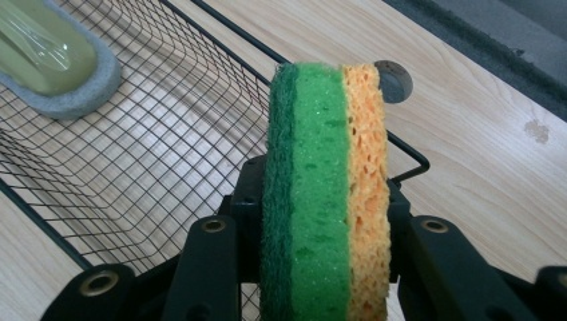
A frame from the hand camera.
(1) Distance of the green-and-yellow layered sponge at (325, 194) from the lens (millimeters)?
Solution: 64 mm
(2) Let me check the distance from the green-and-yellow layered sponge at (325, 194) to the surface at (70, 96). In millimeters, please.
Solution: 250 mm
(3) Is the surface at (135, 110) at less than 100 mm from the camera? Return a boolean.
Solution: false
(4) What's the depth to the surface at (90, 147) (millimeters)?
Solution: 239 mm
(5) What's the camera's distance to the surface at (484, 107) (millimeters)?
Solution: 290 mm
(6) How far off is the surface at (484, 107) from the surface at (409, 62) (millimeters)?
Solution: 87 mm
(7) Find the depth of the surface at (70, 96). In millimeters, please.
Solution: 230 mm
